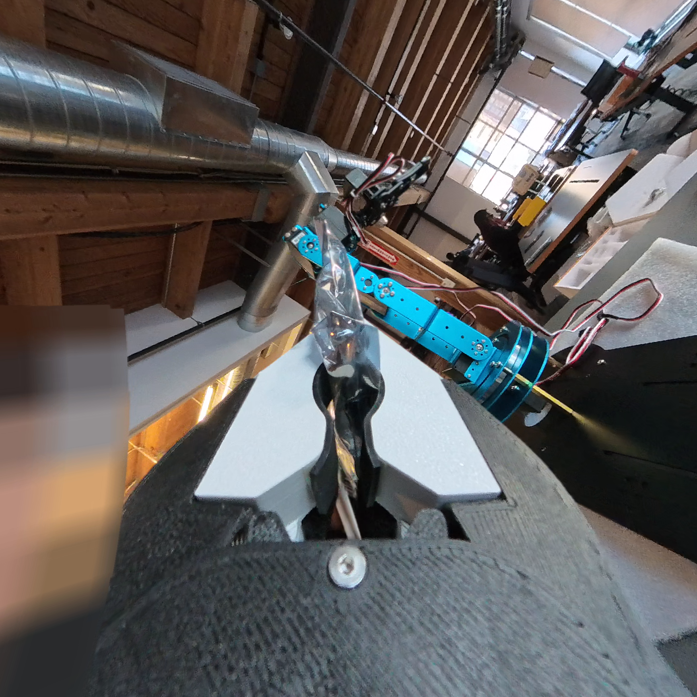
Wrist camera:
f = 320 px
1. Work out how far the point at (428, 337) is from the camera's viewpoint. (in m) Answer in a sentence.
That's 0.36m.
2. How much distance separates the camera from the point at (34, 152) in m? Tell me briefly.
Estimated at 1.50m.
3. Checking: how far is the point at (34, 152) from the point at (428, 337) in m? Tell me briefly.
About 2.12m, straight-line.
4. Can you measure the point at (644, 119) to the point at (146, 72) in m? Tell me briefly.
~6.07m
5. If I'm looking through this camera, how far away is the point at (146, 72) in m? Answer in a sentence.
It's roughly 1.47m from the lens.
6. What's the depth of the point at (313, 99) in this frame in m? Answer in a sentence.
Its depth is about 2.99m.
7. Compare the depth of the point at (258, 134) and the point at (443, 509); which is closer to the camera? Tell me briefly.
Should be the point at (443, 509).
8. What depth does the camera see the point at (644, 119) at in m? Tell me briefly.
4.30m.
